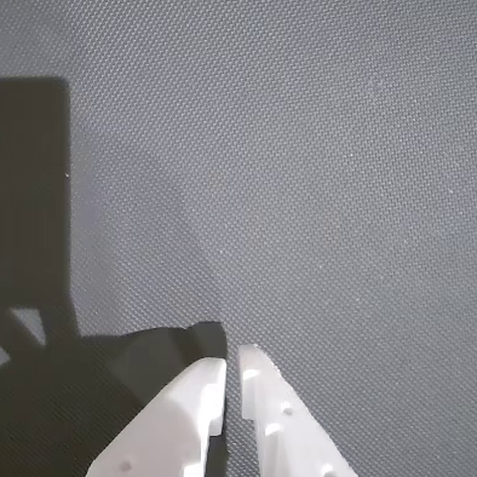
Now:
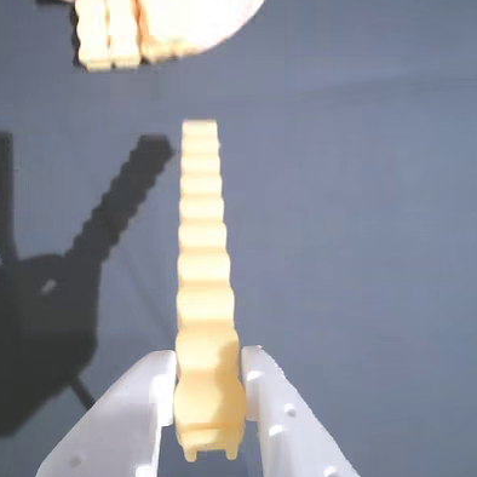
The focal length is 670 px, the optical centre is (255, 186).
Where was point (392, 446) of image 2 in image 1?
[469, 414]
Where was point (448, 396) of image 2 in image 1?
out of view
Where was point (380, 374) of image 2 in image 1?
[450, 280]
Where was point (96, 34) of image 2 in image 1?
out of view
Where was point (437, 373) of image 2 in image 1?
out of view
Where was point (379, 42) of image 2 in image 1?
out of view
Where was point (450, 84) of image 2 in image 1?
out of view
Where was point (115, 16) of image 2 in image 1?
out of view
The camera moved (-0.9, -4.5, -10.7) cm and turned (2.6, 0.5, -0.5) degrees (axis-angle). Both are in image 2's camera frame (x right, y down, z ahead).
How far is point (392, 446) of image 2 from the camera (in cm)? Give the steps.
Match in image 1: (469, 414)
Lens distortion: too large to triangulate
Depth by eye ≈ 23.3 cm
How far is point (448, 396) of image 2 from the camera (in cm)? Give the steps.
Match in image 1: out of view, so can't triangulate
Depth by eye ≈ 23.3 cm
